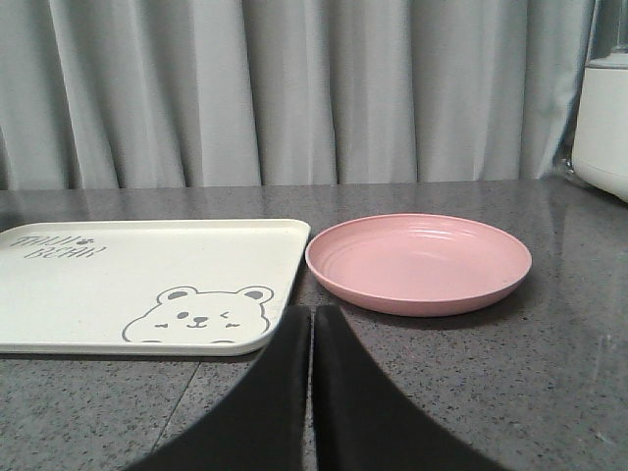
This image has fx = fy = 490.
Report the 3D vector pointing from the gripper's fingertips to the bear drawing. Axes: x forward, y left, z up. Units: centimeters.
(28.4, 10.4, -4.9)
